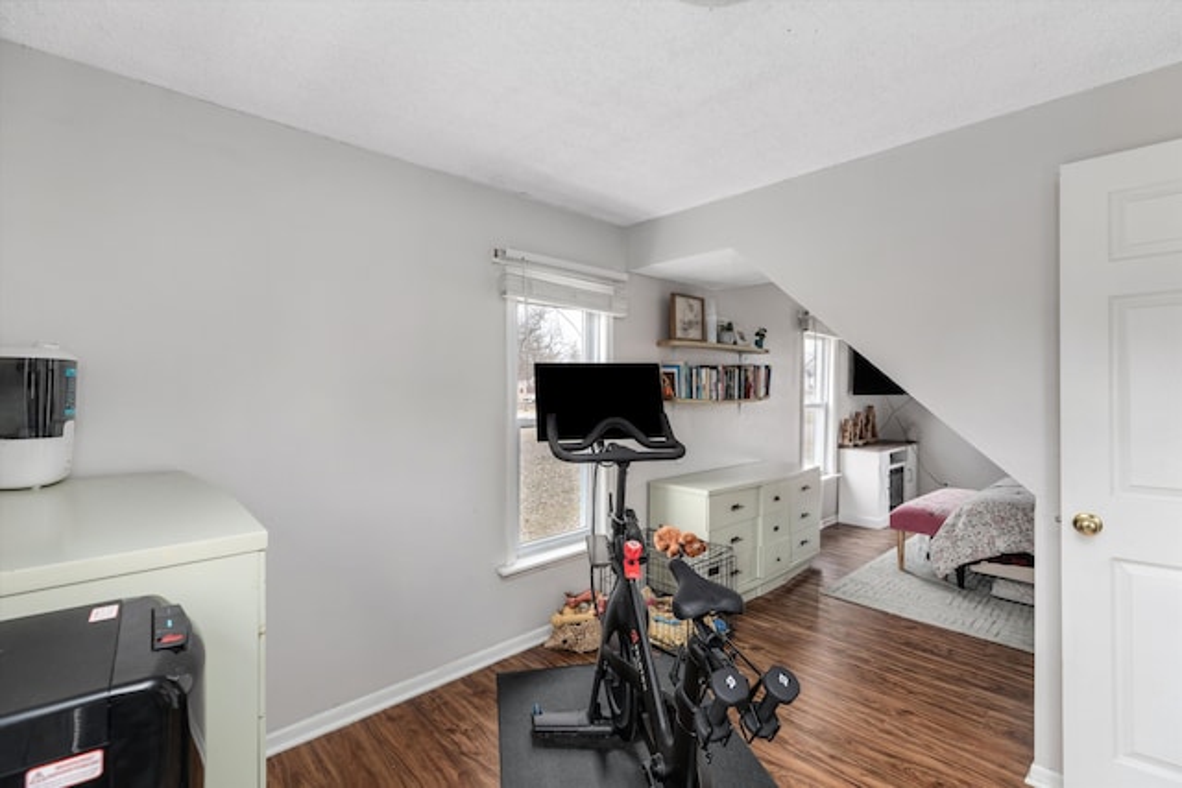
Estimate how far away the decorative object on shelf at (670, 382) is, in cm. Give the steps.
Edges: (670, 364), (670, 400)
Physical span ≈ 23.1 cm
Apparent span = 400 − 364 = 36 px
Focal length ≈ 540 px
Depth = focal length × physical span ÷ apparent span = 540 × 23.1 ÷ 36 = 346.5 cm
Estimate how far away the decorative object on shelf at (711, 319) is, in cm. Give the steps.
Edges: (711, 298), (712, 342)
Physical span ≈ 31.7 cm
Apparent span = √((712 − 711)² + (342 − 298)²) = 44 px
Depth = focal length × physical span ÷ apparent span = 540 × 31.7 ÷ 44 = 389.0 cm
